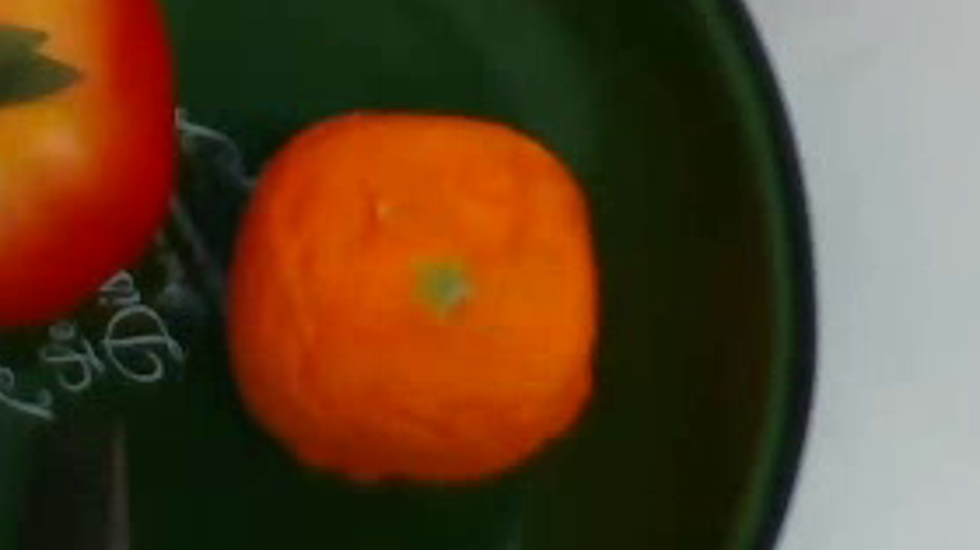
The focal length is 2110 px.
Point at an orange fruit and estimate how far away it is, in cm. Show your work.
Location: (418, 282)
Edges: (229, 299), (596, 299)
Size in pixels = 596 - 229 = 367 px
True size ≈ 5.6 cm
Depth = focal length * true size / size in pixels = 2110 * 5.6 / 367 = 32.2 cm
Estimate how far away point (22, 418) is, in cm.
36.1
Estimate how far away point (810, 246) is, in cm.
33.5
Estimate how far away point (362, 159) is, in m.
0.32
